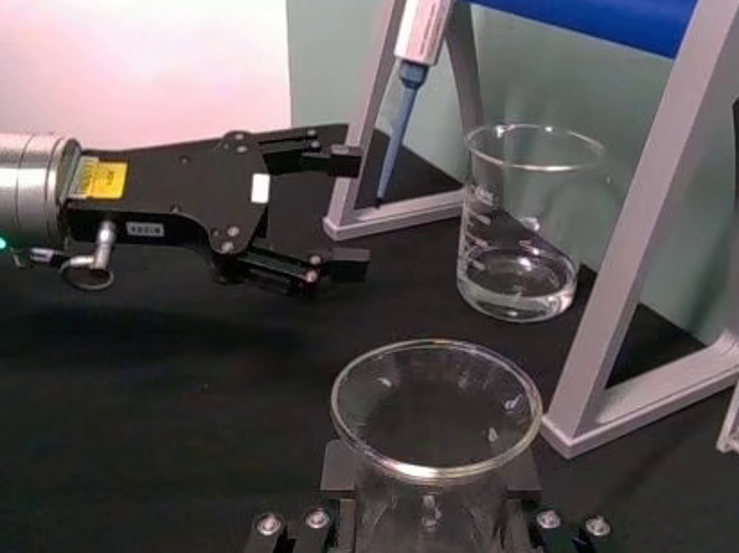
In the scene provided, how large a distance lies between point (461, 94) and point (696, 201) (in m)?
0.224

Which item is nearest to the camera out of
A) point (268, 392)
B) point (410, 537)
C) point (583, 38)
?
point (410, 537)

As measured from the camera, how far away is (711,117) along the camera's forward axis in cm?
31.0

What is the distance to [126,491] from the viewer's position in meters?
0.355

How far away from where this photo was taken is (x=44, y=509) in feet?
1.133

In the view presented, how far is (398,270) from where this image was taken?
551 millimetres

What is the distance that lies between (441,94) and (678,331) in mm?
345

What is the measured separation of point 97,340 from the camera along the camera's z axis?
0.464 m

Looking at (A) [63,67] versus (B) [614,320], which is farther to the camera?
(A) [63,67]

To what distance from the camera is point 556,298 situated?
48.9 centimetres

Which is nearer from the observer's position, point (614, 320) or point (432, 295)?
point (614, 320)

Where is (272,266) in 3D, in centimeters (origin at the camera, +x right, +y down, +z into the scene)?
(-4.6, -0.5, 34.3)

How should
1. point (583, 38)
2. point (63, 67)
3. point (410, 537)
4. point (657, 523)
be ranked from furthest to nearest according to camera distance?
point (63, 67) > point (583, 38) > point (657, 523) > point (410, 537)

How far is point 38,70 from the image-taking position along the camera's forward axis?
3.193 ft

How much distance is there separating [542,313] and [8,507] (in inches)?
13.20

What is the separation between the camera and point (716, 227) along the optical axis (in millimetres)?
449

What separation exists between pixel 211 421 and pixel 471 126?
35.2cm

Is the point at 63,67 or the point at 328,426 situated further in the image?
the point at 63,67

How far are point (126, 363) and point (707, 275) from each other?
14.89 inches

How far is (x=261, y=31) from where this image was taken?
3.461 feet

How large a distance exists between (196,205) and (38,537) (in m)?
0.168

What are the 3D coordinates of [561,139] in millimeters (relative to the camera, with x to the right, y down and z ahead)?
(137, -98, 495)

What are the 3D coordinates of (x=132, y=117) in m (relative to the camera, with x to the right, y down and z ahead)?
(-0.352, -0.237, 1.051)
